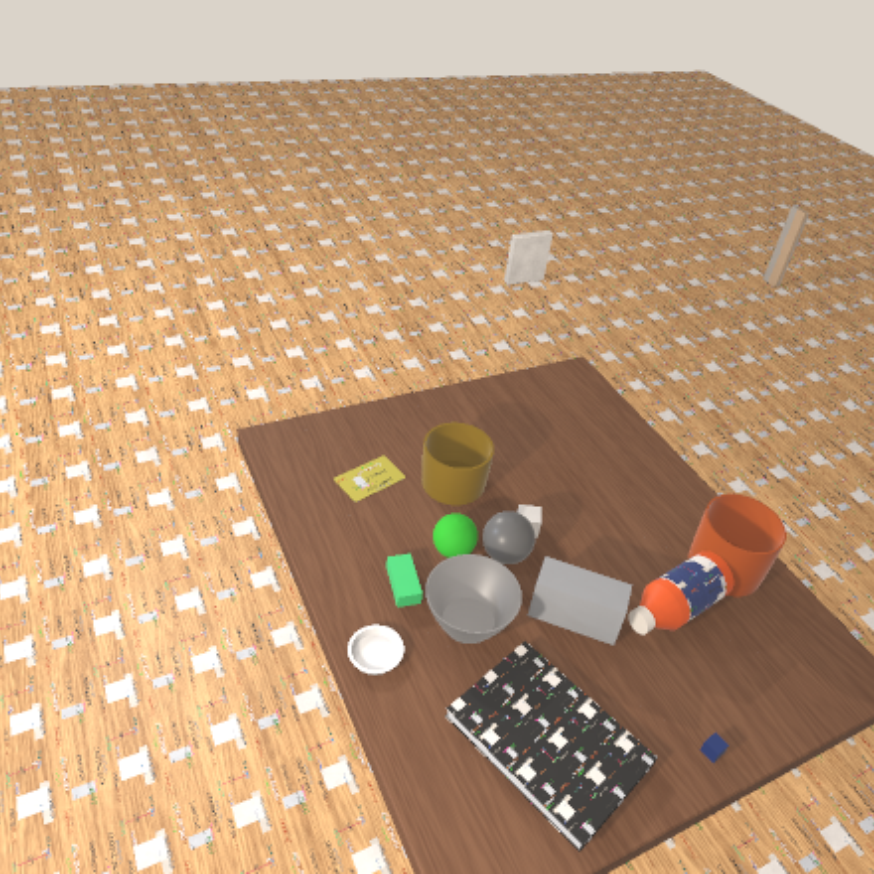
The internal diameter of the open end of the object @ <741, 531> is 9.7 cm.
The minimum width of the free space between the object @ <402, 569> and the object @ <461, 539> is 3.3 cm.
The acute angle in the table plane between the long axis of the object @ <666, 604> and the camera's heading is 50 deg.
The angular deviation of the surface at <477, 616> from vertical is 90 deg.
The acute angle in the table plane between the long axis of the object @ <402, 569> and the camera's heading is 20 deg.
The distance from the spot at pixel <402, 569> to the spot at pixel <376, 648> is 10.5 cm.
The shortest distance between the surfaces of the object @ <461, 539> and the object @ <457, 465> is 5.1 cm.
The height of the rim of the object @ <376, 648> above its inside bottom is 0.8 cm.
